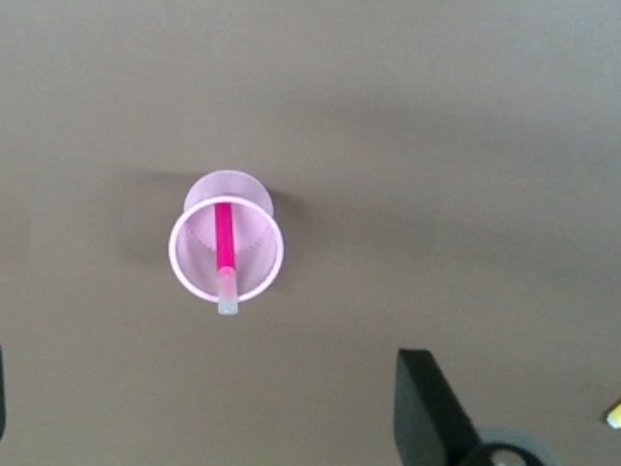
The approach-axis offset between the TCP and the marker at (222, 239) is 38.7cm.
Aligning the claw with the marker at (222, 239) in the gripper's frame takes 0.7cm to the left and 5.6cm down.
